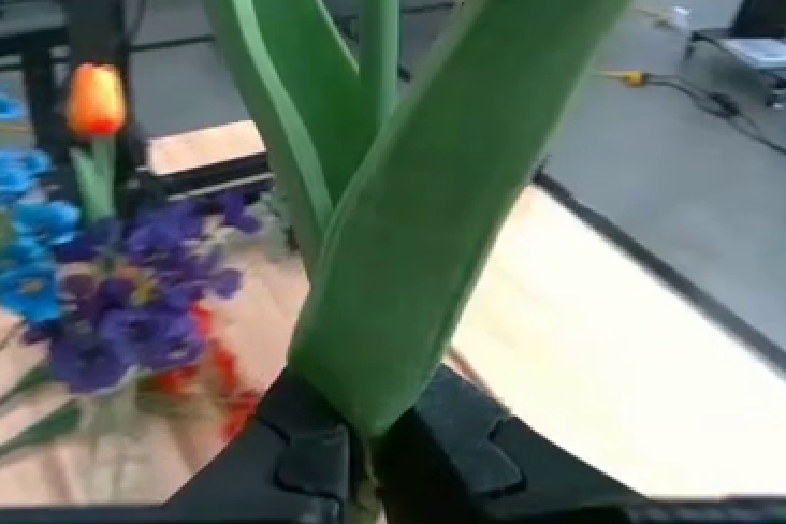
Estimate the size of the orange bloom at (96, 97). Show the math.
Real size ≈ 4.4 cm
Edges: (96, 65), (96, 136)
Size in pixels = 136 − 65 = 71 px
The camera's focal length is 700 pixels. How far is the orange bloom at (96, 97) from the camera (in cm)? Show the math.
Distance from the camera = focal length × real size / size in pixels = 700 × 4.4 / 71 = 43.4 cm
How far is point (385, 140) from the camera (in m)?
0.08
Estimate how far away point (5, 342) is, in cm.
64.4
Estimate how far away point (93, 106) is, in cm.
43.0
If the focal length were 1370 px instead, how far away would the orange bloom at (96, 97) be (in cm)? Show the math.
Distance from the camera = focal length × real size / size in pixels = 1370 × 4.4 / 71 = 84.9 cm
